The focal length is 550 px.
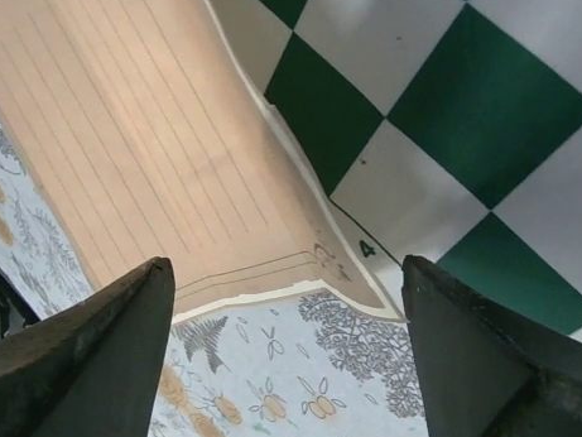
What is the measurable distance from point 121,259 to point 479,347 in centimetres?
23.5

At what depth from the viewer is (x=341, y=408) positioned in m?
0.226

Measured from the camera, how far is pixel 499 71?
0.124 meters

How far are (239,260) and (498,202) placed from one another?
114 mm

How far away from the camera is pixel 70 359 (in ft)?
0.270

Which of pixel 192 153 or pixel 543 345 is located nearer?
pixel 543 345

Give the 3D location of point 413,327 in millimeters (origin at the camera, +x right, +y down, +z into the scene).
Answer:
(31, 27, 139)

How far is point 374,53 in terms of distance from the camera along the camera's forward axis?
14.2 cm

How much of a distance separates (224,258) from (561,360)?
16.7cm

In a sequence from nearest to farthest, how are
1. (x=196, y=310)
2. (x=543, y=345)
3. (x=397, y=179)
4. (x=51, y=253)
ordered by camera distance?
1. (x=543, y=345)
2. (x=397, y=179)
3. (x=196, y=310)
4. (x=51, y=253)

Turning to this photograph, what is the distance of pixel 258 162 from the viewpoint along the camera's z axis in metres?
0.189

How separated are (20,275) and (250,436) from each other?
237 millimetres

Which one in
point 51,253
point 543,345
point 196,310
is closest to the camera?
point 543,345

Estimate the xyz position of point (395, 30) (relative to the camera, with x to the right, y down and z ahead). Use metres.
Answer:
(0.026, -0.047, 0.135)

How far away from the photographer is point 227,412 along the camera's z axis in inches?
11.64

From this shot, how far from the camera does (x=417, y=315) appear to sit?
13.4cm

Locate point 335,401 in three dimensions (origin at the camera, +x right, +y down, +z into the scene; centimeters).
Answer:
(1.8, 7.5, 22.7)

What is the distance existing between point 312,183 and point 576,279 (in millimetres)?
80

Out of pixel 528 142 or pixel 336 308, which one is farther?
pixel 336 308

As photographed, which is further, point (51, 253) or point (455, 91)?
point (51, 253)

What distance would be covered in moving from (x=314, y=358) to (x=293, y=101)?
10.8 centimetres

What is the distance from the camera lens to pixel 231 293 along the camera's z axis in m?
0.239

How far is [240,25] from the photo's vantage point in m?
0.166
